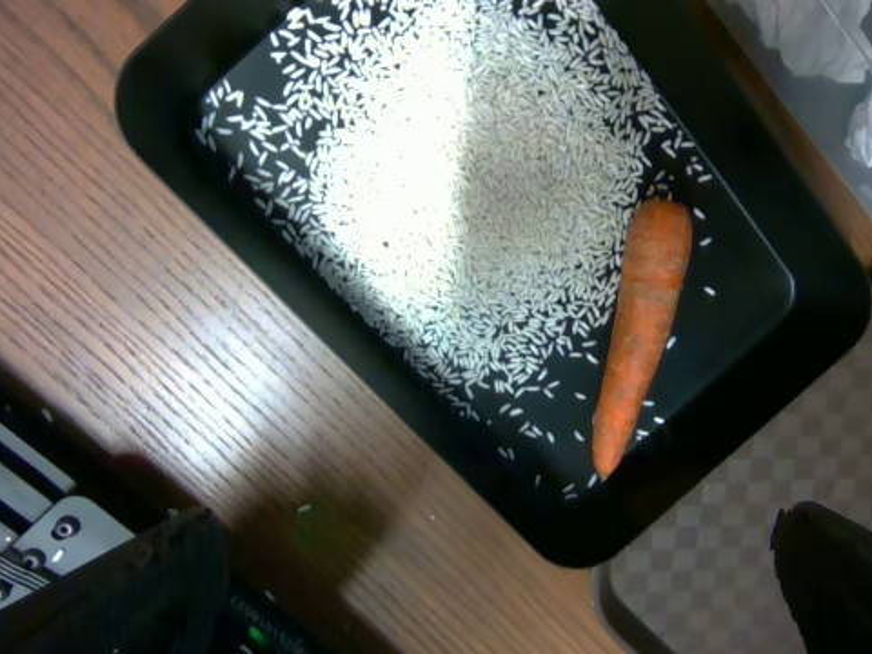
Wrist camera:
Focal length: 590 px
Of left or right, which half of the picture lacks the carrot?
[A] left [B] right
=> [A] left
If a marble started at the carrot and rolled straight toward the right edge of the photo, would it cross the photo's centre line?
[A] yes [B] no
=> [B] no
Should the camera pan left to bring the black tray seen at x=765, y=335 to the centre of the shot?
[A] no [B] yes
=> [A] no
